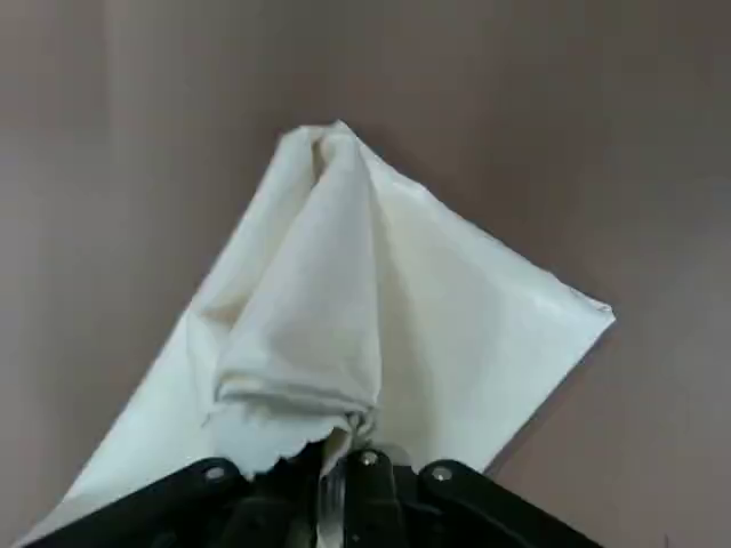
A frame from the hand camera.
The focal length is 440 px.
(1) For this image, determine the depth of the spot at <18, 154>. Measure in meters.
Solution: 0.254 m.
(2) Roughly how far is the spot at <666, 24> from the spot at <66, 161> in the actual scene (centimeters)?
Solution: 31.1 cm.
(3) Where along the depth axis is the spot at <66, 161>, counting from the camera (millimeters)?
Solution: 250 mm.
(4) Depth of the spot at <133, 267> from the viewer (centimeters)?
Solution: 25.7 cm.
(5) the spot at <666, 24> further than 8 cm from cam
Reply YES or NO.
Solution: YES.
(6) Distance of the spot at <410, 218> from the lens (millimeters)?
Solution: 204 mm.
